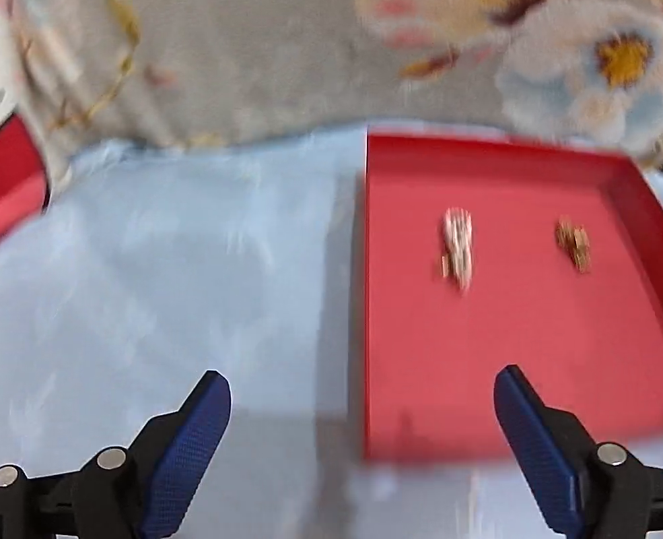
Q: please estimate depth for pixel (470, 13)
[A] 96 cm
[B] 29 cm
[C] 53 cm
A: B
Q: please estimate depth for pixel (369, 402)
[A] 10 cm
[B] 15 cm
[C] 22 cm
A: C
Q: please estimate depth for pixel (543, 164)
[A] 54 cm
[B] 32 cm
[C] 92 cm
[D] 18 cm
A: B
Q: please estimate depth for pixel (434, 472)
[A] 19 cm
[B] 35 cm
A: A
